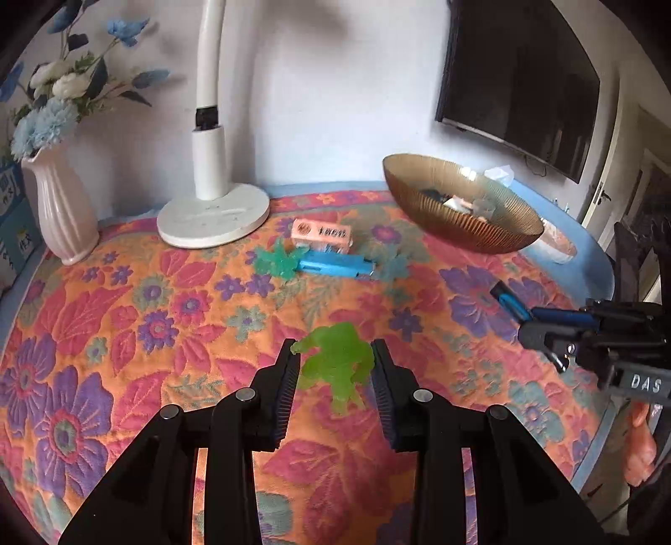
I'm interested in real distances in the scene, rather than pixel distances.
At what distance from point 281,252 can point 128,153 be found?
331 millimetres

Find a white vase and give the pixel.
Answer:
[58, 209]

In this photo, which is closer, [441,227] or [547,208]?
[441,227]

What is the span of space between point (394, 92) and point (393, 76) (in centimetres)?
3.2

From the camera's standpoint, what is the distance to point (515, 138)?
410 millimetres

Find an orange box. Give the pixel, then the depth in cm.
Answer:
(323, 233), 23.9 cm

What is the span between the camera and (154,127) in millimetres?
275

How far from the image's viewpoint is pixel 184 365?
0.16 meters

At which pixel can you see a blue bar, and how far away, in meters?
[335, 263], 0.250 meters

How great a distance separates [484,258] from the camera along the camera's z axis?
0.31m

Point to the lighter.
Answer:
(510, 304)

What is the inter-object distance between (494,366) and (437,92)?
20.34 inches

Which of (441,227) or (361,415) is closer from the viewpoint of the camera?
(361,415)

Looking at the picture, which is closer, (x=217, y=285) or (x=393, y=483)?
(x=393, y=483)

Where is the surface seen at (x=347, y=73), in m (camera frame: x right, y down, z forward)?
(0.024, -0.350, 0.332)

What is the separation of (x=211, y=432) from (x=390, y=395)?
0.06 metres

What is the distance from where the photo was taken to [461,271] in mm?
280

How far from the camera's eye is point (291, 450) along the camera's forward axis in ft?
0.42

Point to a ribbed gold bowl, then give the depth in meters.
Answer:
(461, 218), 0.243 meters

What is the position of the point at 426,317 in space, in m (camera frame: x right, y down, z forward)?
(0.086, 0.034, 0.223)

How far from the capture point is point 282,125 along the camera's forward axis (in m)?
0.37

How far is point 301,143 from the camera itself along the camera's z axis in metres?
0.40
